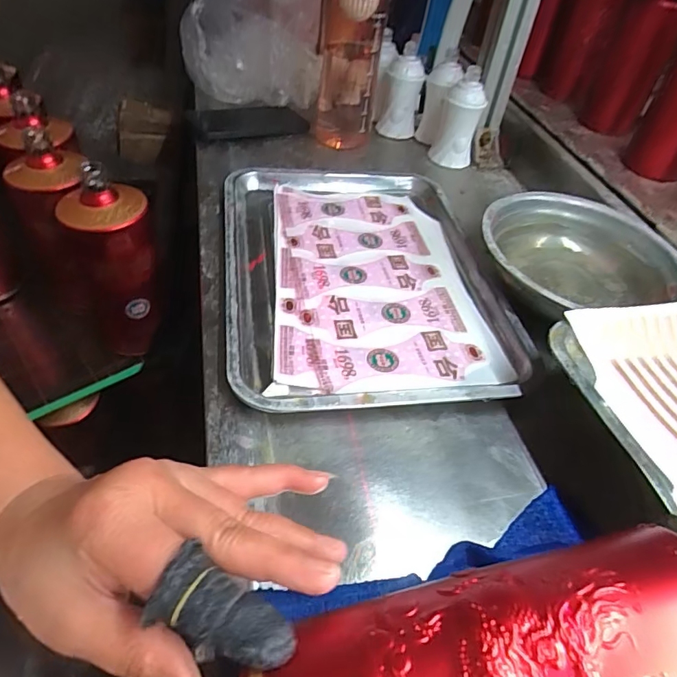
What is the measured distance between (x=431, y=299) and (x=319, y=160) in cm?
30.4

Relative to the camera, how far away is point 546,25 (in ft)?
2.847

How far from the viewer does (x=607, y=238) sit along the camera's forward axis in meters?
0.539

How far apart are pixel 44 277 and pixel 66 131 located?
183mm

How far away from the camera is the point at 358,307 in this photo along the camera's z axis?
453 mm

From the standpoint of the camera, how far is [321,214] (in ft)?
1.818

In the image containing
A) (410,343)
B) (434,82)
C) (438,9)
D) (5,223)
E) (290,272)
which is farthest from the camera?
(438,9)

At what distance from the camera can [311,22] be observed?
2.463 feet

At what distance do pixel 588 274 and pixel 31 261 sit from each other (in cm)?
66.7

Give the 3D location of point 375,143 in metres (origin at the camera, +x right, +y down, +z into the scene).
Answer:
(0.056, -0.294, 0.733)

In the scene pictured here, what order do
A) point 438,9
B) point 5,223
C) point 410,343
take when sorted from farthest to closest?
point 438,9 → point 5,223 → point 410,343

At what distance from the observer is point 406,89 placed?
69.3cm

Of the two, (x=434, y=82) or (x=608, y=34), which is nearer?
(x=434, y=82)

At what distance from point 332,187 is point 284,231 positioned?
109mm

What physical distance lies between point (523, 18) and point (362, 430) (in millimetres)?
544

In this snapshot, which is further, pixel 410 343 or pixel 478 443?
pixel 410 343

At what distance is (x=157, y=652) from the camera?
180 millimetres

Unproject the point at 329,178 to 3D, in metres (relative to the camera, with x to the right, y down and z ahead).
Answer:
(-0.010, -0.193, 0.586)

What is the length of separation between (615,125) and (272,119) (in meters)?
0.577

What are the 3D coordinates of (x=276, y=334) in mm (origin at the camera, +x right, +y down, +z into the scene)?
(-53, -4, 415)

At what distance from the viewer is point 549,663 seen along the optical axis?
0.514 ft

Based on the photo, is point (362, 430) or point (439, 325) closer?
point (362, 430)

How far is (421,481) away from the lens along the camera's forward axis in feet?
1.124
